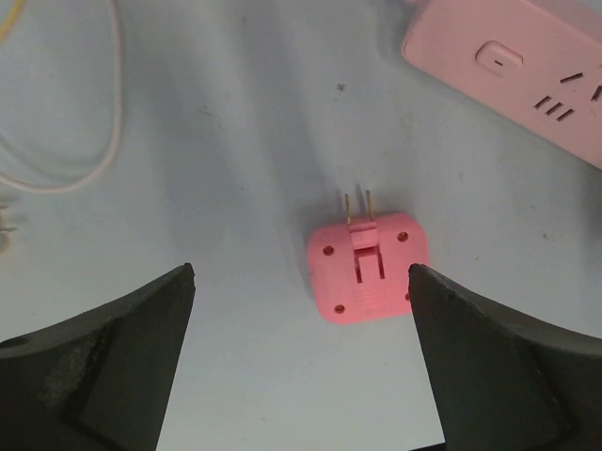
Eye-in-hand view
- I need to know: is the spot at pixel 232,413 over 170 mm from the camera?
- yes
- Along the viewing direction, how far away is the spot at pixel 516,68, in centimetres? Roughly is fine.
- about 15 cm
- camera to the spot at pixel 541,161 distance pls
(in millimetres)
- about 198 mm
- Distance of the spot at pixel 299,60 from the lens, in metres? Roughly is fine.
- about 0.18 m
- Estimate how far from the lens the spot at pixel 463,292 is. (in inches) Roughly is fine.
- about 4 in
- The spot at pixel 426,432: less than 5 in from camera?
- no
